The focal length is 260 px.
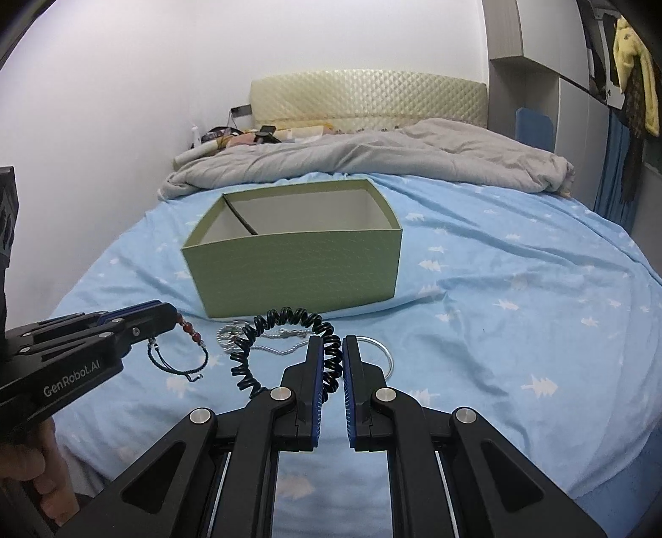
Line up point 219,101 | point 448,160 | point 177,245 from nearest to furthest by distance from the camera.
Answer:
1. point 177,245
2. point 448,160
3. point 219,101

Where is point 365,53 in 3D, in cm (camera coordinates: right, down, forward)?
(24.5, -155.1, 138.9)

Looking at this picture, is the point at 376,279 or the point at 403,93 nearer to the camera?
the point at 376,279

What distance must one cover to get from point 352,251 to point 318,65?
74.33 inches

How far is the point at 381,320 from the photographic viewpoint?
11.82 inches

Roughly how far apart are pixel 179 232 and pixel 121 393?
0.424 metres

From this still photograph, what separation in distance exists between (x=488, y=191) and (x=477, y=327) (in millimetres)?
580

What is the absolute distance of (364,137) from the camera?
31.61 inches

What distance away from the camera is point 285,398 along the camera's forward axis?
0.244ft

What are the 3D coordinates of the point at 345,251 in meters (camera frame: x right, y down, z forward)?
(0.015, -0.018, 0.271)

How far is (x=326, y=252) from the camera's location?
271 millimetres

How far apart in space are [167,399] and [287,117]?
6.185 feet

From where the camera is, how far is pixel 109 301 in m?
0.343

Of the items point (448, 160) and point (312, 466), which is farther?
point (448, 160)

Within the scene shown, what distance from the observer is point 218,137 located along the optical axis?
64.89 inches

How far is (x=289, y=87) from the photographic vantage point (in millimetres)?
1521

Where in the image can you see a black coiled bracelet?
(280, 332)

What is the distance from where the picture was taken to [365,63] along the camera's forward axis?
143.6cm
